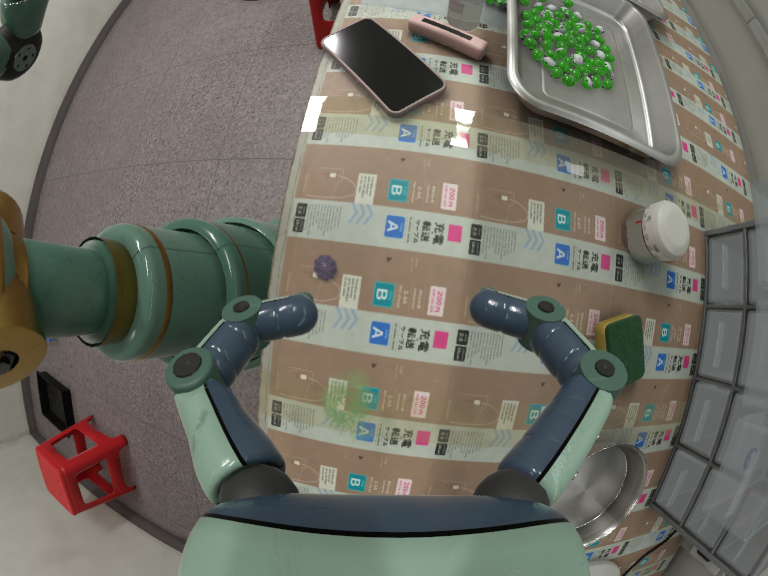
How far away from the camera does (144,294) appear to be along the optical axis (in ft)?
0.844

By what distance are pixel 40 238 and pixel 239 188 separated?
5.875 ft

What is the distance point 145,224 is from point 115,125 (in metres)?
0.790

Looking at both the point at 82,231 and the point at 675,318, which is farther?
the point at 82,231

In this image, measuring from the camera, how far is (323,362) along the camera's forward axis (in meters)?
0.291

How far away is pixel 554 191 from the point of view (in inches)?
11.03

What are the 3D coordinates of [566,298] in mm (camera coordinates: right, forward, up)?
(183, 277, -11)

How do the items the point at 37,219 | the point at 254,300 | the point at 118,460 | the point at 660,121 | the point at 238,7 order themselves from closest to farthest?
the point at 254,300 → the point at 660,121 → the point at 118,460 → the point at 238,7 → the point at 37,219

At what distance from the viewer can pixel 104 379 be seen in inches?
42.92

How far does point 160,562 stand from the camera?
2.705 feet

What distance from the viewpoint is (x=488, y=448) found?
0.278 metres

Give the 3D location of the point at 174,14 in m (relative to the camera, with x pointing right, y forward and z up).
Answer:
(-1.373, 1.141, 1.793)

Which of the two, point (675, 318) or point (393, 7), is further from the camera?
point (393, 7)

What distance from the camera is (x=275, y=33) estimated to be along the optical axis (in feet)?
3.519

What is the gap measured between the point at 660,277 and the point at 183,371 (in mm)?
429

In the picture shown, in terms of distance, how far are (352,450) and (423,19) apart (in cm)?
48.9

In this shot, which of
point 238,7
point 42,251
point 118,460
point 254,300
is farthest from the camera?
point 238,7

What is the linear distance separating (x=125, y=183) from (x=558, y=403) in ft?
5.774

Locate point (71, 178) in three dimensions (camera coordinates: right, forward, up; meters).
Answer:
(-1.937, 1.151, 0.679)

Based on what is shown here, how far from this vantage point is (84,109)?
1172 millimetres

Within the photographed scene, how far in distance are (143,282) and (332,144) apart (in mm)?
245

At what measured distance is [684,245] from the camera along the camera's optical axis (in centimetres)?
20.9

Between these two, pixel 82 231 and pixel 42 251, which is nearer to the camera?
pixel 42 251
